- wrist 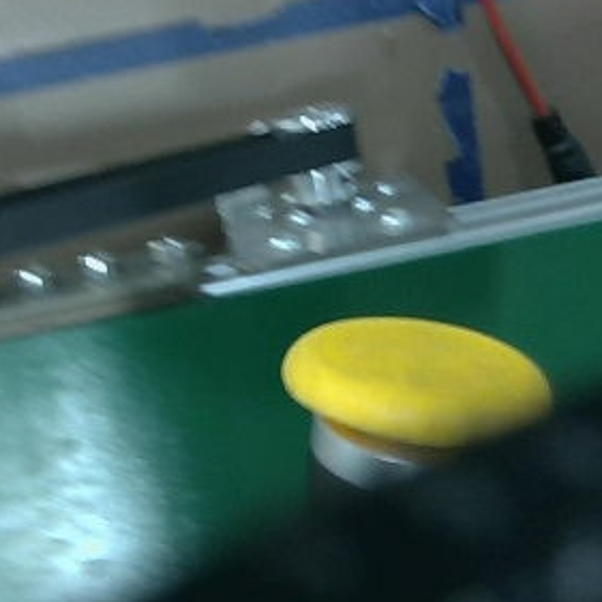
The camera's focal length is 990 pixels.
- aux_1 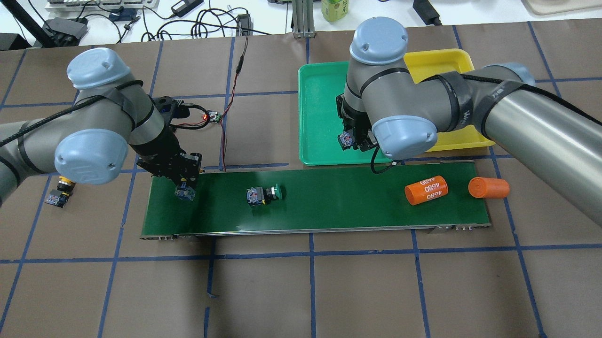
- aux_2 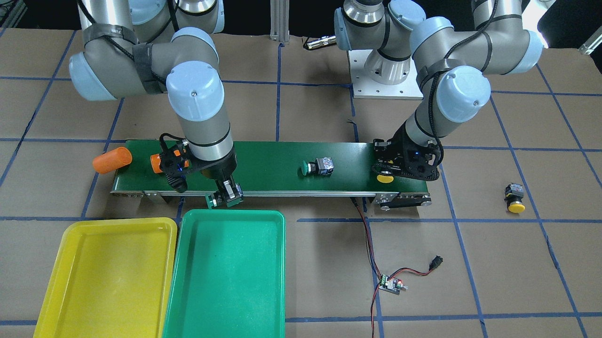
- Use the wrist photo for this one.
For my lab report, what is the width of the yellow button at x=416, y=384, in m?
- 0.036 meters.
